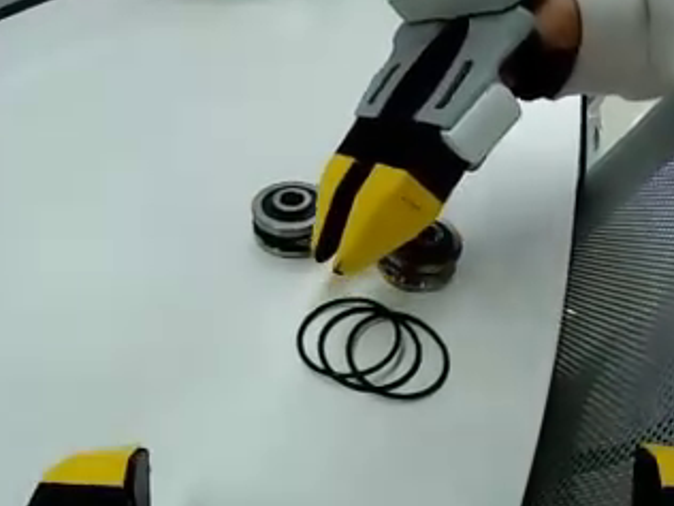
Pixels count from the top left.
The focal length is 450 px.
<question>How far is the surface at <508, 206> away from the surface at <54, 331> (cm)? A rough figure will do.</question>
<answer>27 cm</answer>
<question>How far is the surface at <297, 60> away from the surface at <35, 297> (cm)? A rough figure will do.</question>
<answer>35 cm</answer>
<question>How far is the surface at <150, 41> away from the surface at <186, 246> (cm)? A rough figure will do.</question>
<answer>41 cm</answer>
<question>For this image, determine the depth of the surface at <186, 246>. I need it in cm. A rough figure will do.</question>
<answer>23 cm</answer>
